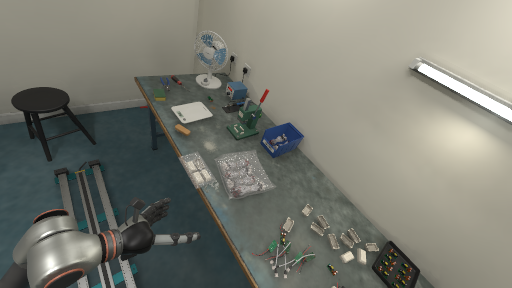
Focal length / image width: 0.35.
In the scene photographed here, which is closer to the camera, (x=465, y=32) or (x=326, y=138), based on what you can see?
(x=465, y=32)

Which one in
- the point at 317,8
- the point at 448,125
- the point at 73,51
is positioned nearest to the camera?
the point at 448,125

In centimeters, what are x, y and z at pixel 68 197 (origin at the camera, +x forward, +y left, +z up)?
(136.2, 133.1, -38.0)

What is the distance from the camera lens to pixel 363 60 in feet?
3.054

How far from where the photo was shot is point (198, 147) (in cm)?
109.6

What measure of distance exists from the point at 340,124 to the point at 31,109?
200.8cm

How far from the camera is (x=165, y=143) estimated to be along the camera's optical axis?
198.3cm

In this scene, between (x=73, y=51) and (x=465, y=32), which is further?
(x=73, y=51)

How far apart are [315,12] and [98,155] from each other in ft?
6.539

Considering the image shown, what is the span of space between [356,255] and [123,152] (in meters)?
1.962

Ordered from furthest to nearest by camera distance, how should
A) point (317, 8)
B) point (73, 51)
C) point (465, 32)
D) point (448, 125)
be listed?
point (73, 51) → point (317, 8) → point (448, 125) → point (465, 32)

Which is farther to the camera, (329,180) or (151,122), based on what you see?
(151,122)

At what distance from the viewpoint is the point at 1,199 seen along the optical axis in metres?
1.274

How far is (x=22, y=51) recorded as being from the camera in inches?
55.27

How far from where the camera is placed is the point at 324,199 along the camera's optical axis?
1113 millimetres

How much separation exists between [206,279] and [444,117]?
159.8 cm

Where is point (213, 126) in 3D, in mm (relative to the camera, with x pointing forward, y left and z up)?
(1254, 278, 114)

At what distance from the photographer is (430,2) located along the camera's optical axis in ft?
2.345

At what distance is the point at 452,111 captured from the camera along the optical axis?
747mm

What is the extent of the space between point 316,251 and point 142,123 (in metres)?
2.047

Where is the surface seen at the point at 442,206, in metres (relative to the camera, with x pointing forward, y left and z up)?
(0.849, -0.825, -0.276)

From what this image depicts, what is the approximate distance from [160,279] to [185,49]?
2.100 metres

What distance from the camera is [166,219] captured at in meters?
1.492
